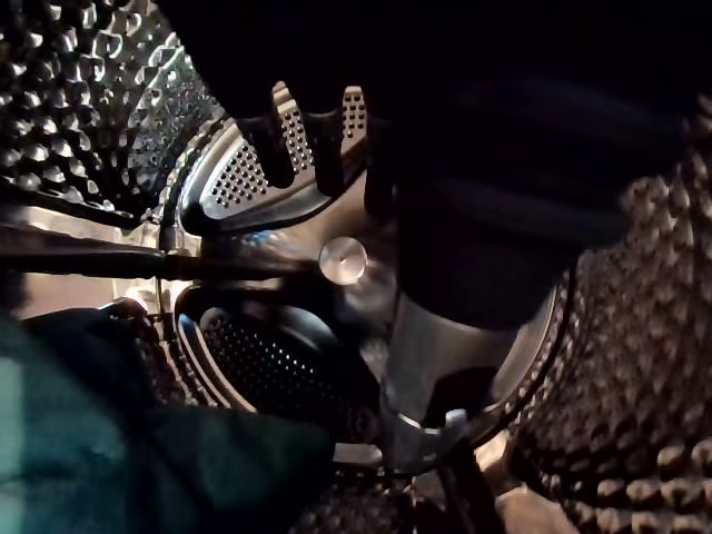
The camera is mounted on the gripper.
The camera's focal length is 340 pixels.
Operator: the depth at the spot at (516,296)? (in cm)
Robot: 8.2
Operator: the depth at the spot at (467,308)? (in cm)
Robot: 8.4
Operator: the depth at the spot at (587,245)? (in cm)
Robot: 7.3
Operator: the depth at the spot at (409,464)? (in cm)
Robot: 11.4
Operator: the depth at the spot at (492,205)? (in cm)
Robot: 6.9
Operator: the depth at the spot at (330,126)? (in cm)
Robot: 15.7
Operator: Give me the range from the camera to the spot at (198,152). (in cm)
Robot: 47.2
